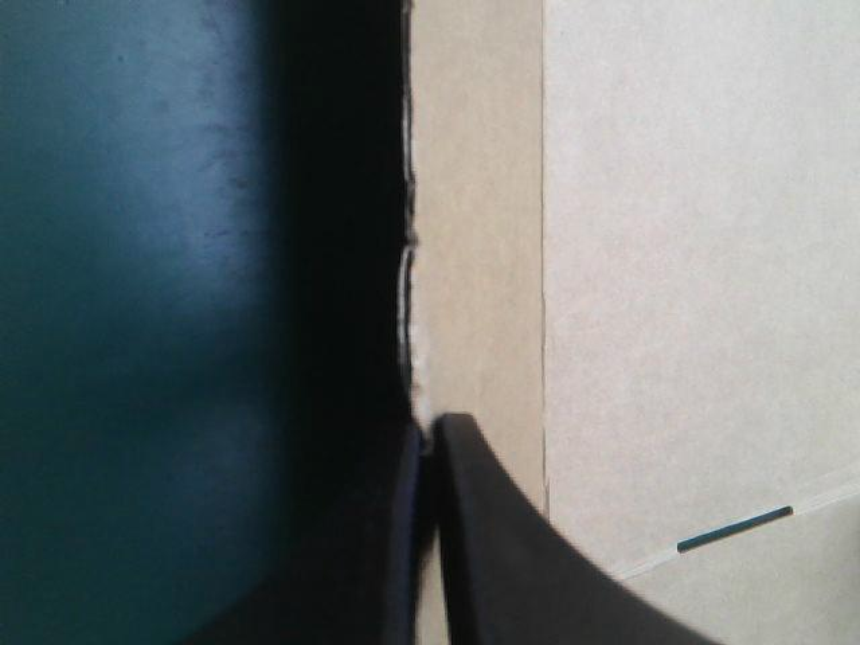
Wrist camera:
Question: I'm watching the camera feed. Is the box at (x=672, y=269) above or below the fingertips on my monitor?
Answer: Above

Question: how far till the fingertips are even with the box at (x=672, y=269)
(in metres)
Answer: About 0.116 m

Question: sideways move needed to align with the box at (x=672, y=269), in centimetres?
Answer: Right 8.5 cm

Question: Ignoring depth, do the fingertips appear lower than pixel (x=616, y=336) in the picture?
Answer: Yes

